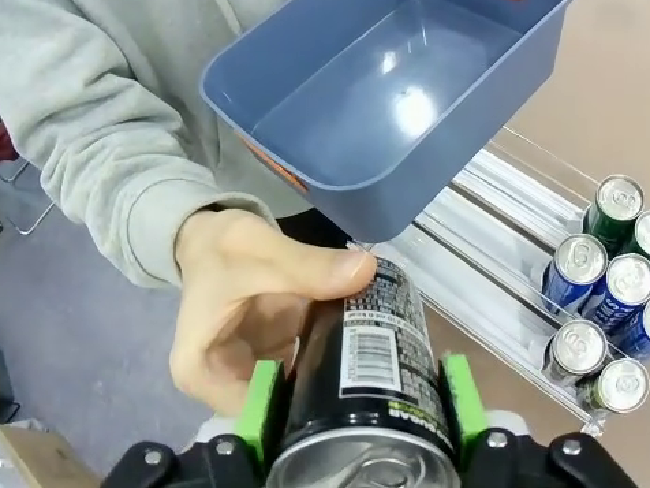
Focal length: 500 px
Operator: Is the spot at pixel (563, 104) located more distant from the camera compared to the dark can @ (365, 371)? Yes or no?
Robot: Yes
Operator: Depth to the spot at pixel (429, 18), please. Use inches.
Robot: About 18.1 inches.
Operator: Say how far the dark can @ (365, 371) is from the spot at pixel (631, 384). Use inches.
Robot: Roughly 15.1 inches in a straight line.
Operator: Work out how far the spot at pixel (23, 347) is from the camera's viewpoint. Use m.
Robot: Maybe 1.918 metres.
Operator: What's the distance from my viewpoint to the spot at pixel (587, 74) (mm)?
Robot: The camera is 641 millimetres from the spot at pixel (587, 74).
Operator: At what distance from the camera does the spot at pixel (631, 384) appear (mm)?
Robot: It's roughly 378 millimetres from the lens.
